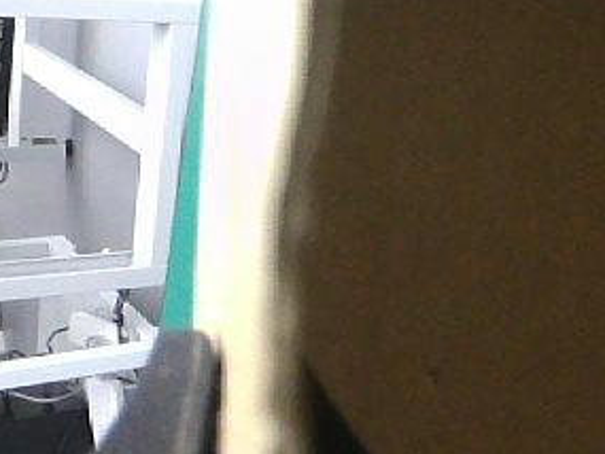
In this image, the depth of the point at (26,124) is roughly 4.648 meters.
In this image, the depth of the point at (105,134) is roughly 3.870 meters.
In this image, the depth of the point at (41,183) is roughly 4.549 meters.
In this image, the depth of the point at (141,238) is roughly 3.030 meters.
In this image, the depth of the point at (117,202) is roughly 3.758 meters.
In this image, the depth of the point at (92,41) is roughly 3.706 meters.
